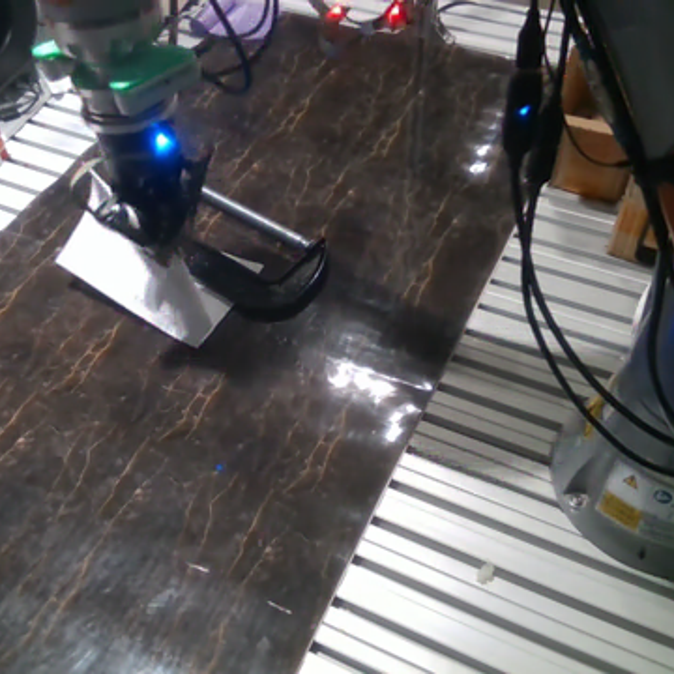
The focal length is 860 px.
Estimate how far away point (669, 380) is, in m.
0.659
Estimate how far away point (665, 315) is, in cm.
67.6
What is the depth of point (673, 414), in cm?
65.4
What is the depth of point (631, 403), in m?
0.685
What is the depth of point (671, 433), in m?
0.656
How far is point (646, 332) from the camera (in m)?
0.688
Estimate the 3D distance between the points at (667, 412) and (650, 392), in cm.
2.1
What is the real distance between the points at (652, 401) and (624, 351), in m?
0.060
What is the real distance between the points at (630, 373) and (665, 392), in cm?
3.8
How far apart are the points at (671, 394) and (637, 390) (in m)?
0.029
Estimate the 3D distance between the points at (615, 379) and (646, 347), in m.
0.044
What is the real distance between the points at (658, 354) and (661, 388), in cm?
2.7
